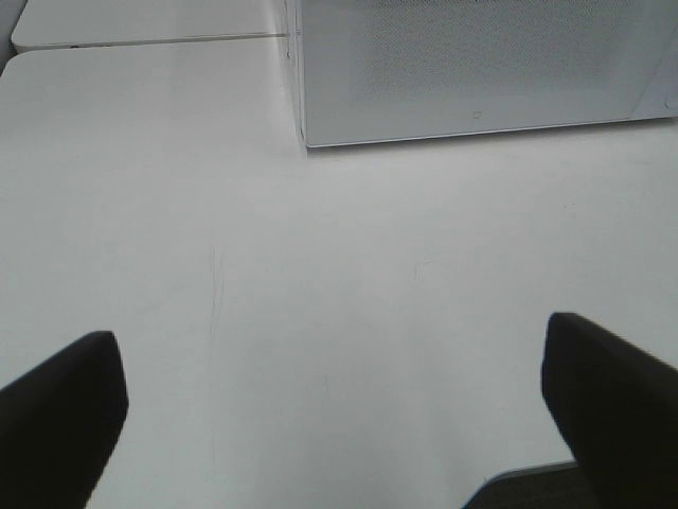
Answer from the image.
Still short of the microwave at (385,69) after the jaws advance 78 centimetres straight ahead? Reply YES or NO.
NO.
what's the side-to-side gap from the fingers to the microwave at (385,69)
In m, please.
Close to 0.051 metres right.
